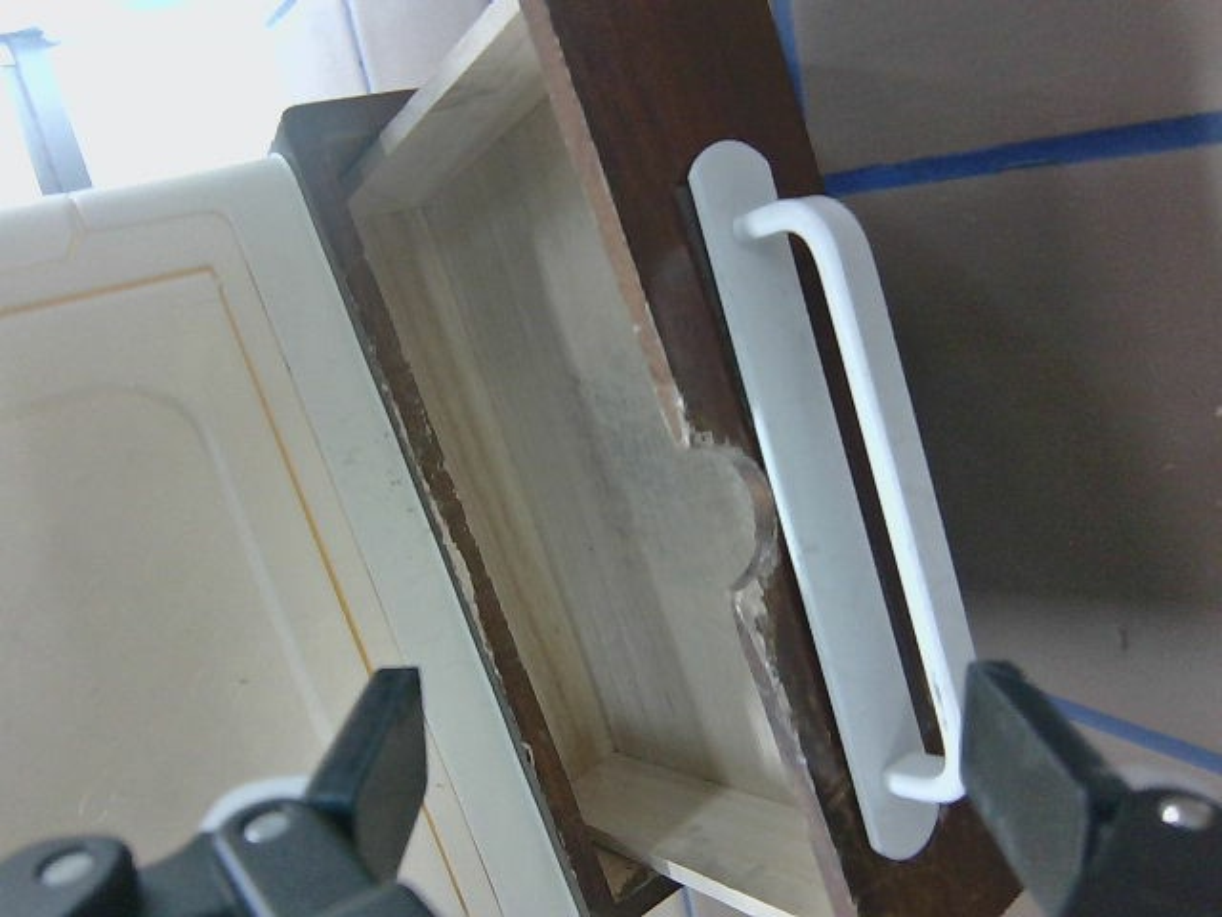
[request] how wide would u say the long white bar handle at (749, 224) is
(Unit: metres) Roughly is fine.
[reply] around 0.04 m
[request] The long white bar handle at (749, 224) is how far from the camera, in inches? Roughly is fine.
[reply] around 9 in
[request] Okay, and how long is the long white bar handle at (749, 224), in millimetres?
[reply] around 174 mm
